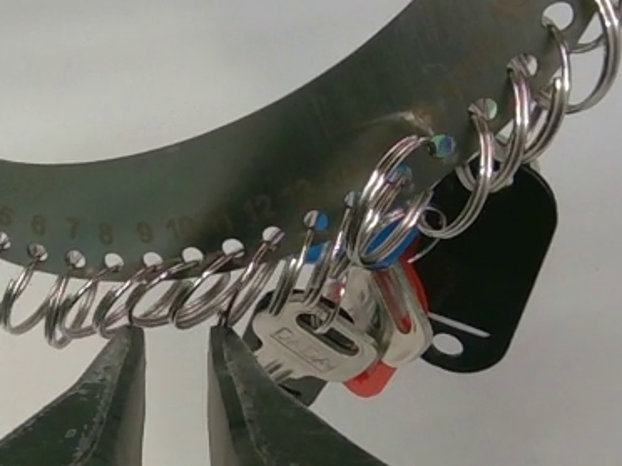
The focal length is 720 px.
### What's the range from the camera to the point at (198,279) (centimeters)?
~12.8 cm

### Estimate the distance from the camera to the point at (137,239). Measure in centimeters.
~12.7 cm

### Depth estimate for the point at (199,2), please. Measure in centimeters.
~50.1 cm

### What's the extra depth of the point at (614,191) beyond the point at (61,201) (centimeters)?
~35.5 cm

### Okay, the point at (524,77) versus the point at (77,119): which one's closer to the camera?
the point at (524,77)

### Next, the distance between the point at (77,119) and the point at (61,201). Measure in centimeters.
~28.6 cm

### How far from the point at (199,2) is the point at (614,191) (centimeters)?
~29.6 cm

